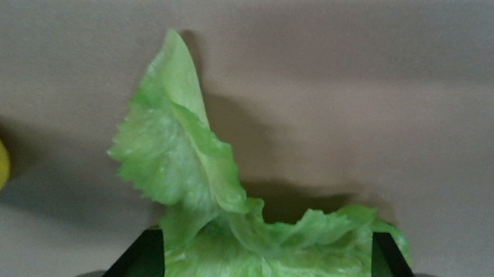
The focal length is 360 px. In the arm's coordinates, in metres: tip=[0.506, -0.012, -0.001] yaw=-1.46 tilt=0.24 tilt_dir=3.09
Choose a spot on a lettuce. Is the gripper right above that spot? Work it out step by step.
Lettuce: pixel (241, 271)
Going straight down, the gripper lands at: (270, 239)
Offset right in the image ≈ -0.014 m
Offset up in the image ≈ -0.016 m
Image right, in the arm's axes = (cos(yaw), sin(yaw)) = (cos(-1.46), sin(-1.46)) = (0.111, -0.994)
Image up, in the arm's axes = (-sin(yaw), cos(yaw)) = (0.994, 0.111)
Move = offset right * image right + offset up * image up = -0.014 * (0.111, -0.994) + (-0.016) * (0.994, 0.111) = (-0.017, 0.012) m
New position = tip + move = (0.506, -0.012) + (-0.017, 0.012) = (0.489, 0.000) m
Length of the move = sqrt((-0.017)^2 + 0.012^2) = 0.021 m
Lined up (within 0.02 m)? 0.021 >= 0.02, so no
